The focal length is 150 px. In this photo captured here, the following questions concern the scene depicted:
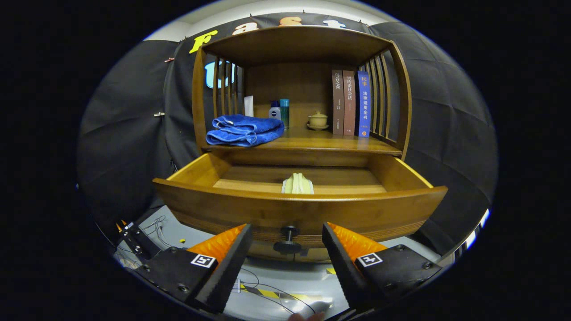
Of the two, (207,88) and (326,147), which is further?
(207,88)

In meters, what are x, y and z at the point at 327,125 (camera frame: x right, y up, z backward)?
(0.148, 0.180, -0.527)

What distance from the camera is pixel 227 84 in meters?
0.439

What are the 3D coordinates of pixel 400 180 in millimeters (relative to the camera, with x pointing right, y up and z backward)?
(255, -37, -261)

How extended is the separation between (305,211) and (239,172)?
34.8 centimetres

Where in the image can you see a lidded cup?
(318, 119)

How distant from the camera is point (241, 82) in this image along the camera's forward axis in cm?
52.6

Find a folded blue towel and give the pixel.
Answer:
(244,129)

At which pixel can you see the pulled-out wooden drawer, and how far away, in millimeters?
(299,209), 160 millimeters

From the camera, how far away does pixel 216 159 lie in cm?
39.3

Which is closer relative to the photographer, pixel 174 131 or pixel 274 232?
pixel 274 232

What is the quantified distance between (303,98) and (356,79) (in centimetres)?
25.6

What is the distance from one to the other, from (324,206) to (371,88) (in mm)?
493

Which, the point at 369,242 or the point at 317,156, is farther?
the point at 317,156

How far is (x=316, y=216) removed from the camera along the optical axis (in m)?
0.163

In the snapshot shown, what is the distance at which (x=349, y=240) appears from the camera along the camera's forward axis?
0.317 ft

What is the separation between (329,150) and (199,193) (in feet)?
0.866

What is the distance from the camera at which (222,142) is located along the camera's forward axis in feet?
1.144

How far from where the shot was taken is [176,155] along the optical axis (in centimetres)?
102.9

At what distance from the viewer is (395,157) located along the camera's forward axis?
29.0 centimetres
